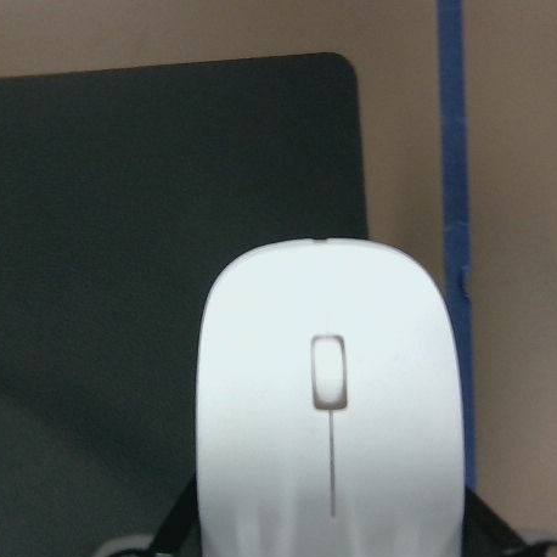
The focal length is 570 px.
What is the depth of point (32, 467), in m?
0.220
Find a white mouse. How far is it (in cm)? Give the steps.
Position in the image: (330, 443)
Opposite edges: (197, 411), (460, 411)
Apparent span = 460 - 197 = 263 px
Physical span ≈ 5.6 cm
Depth = focal length * physical span / apparent span = 570 * 5.6 / 263 = 12.1 cm
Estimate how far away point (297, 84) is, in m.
0.215
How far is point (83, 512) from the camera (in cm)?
22.0
